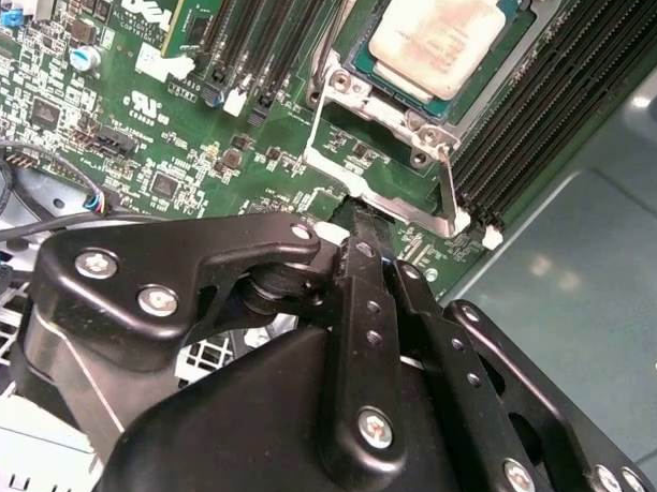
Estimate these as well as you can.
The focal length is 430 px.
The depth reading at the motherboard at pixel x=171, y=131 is 19.4 centimetres.
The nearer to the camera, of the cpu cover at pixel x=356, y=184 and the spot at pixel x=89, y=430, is the spot at pixel x=89, y=430.
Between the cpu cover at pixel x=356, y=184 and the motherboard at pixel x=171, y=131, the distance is 9.1 centimetres.
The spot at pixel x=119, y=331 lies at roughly 6.4 centimetres from the camera.
